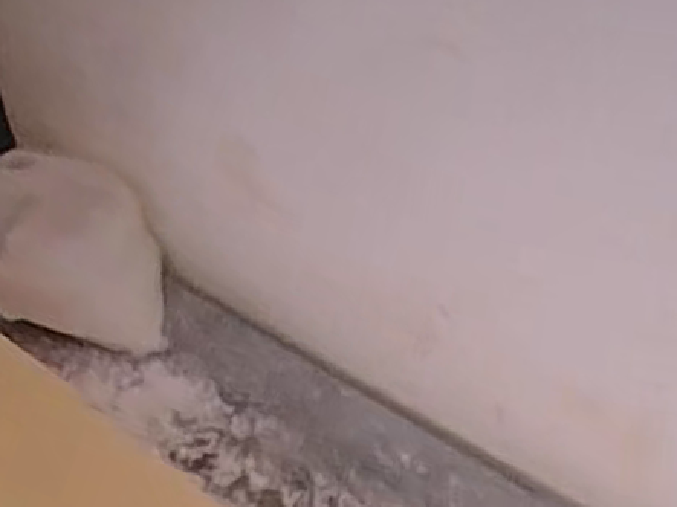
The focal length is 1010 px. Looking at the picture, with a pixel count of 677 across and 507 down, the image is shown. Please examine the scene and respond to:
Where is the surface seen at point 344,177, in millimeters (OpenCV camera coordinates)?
(3, -39, 519)

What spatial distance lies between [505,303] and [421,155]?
0.089 m

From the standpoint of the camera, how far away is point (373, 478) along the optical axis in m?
0.576

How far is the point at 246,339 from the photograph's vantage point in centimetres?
63.4

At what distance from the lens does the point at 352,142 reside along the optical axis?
0.500 m

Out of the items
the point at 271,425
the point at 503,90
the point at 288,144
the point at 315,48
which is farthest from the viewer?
the point at 271,425

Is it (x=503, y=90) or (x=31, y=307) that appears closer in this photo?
(x=503, y=90)

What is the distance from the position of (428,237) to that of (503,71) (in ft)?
0.432

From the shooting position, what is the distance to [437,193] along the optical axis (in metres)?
0.489

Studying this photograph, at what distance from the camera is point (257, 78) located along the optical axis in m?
0.510

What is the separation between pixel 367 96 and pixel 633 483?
0.243 m

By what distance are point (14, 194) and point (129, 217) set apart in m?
0.076

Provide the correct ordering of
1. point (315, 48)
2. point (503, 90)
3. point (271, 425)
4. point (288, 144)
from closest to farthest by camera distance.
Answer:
point (503, 90) < point (315, 48) < point (288, 144) < point (271, 425)

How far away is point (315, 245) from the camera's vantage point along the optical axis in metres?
0.562

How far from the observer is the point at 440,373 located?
56.6 centimetres

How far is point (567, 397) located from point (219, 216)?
226mm

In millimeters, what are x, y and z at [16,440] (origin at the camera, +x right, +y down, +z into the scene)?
(-171, 99, 547)

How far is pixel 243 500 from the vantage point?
566 millimetres

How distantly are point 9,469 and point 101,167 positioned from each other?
0.190 metres

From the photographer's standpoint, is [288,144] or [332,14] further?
[288,144]

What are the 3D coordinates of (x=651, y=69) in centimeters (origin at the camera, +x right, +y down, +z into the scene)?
(10.9, -6.4, 34.7)

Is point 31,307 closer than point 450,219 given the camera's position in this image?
No

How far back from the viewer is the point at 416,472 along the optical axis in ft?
1.882
